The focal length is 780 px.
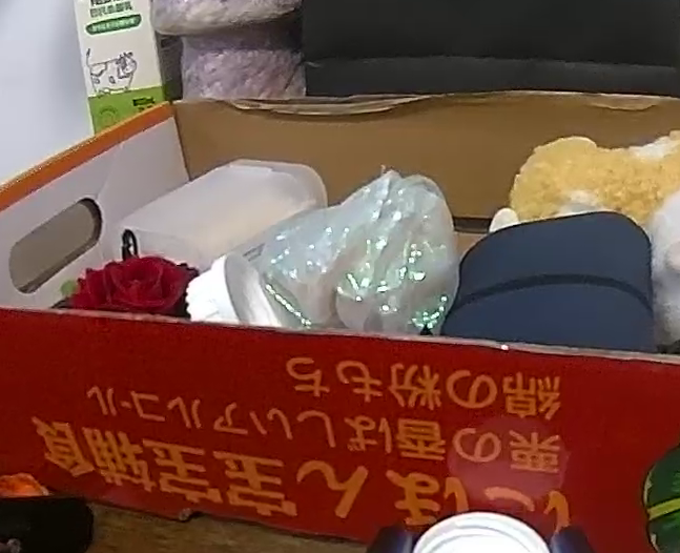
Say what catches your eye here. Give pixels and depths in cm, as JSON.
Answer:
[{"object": "red-and-orange cardboard box", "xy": [288, 445], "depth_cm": 18.3}]

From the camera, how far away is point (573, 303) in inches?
8.91

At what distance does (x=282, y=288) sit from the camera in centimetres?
25.5

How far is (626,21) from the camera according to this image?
0.447 metres

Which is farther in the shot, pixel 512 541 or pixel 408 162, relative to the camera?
pixel 408 162

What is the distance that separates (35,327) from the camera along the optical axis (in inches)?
7.71

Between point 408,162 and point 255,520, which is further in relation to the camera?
point 408,162

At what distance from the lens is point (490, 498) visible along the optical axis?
17.0 centimetres

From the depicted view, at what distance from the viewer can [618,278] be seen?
238 mm

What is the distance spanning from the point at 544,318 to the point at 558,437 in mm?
74

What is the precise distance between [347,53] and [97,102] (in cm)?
24.9

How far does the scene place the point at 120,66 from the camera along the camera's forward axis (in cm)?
63.7

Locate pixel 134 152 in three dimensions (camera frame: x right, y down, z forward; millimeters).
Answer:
(-109, -65, 397)

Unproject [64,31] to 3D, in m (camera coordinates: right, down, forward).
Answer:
(-0.299, -0.262, 0.771)

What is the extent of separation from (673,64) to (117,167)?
1.091 feet

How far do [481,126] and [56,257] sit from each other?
0.684 ft

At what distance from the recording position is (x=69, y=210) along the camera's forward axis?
0.354 meters

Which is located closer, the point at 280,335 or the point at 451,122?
the point at 280,335
